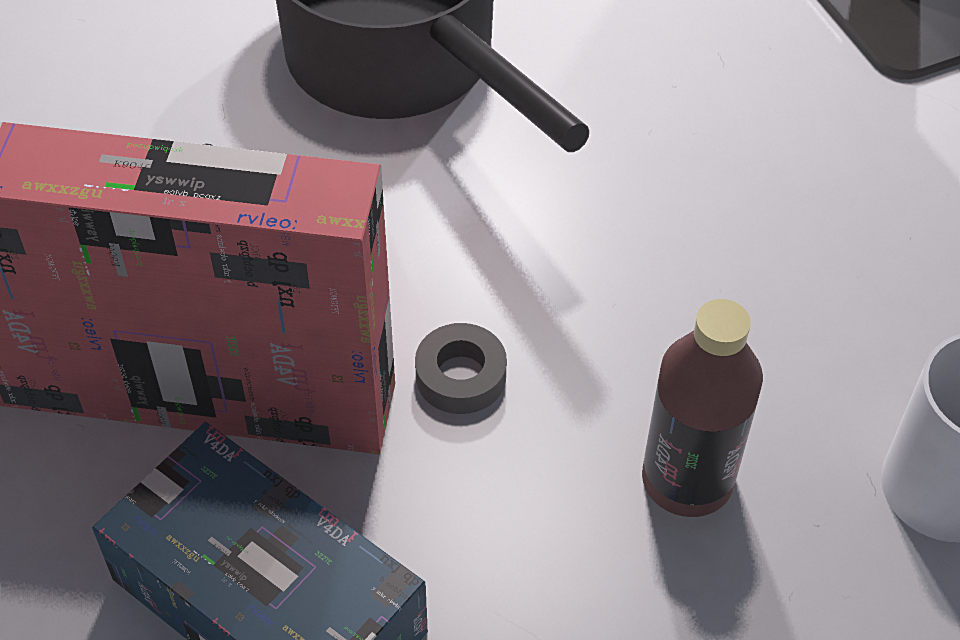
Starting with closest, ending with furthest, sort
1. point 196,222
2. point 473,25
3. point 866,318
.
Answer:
point 196,222, point 866,318, point 473,25

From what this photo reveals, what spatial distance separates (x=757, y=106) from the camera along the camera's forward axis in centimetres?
117.9

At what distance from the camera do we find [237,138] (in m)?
1.155

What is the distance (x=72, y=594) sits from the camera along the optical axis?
36.51 inches

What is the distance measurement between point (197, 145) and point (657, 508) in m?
0.364

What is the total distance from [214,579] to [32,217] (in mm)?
225

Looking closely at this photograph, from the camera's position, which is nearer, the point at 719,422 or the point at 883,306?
the point at 719,422

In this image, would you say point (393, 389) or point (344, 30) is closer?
point (393, 389)

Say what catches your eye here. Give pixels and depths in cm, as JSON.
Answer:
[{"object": "bottle", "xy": [702, 413], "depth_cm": 87.0}, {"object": "box", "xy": [251, 555], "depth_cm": 86.9}]

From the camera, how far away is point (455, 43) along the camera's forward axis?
1.080m

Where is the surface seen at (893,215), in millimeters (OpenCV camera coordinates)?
(302, -76, 1114)

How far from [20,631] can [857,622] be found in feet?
1.647

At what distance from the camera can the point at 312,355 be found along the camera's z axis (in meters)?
0.908

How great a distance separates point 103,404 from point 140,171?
0.207 meters

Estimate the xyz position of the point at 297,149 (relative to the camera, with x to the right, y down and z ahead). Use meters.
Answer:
(-0.137, -0.128, 1.148)

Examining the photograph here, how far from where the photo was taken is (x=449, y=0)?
48.93 inches

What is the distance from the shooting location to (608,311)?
1059 millimetres

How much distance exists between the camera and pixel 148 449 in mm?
989
